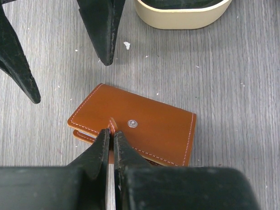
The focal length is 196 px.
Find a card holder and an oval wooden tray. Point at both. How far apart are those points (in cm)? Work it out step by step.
Card holder: at (151, 128), depth ~ 16.8 cm
Oval wooden tray: at (178, 18), depth ~ 18.5 cm
Offset in the image plane ~ 10.8 cm
Depth offset = 18.5 - 16.8 = 1.7 cm
Straight-line distance = sqrt(offset in the image plane**2 + depth offset**2) = sqrt(10.8**2 + 1.7**2) = 10.9 cm
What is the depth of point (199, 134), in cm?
20.3
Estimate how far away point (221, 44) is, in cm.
20.5
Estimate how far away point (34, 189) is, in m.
0.032
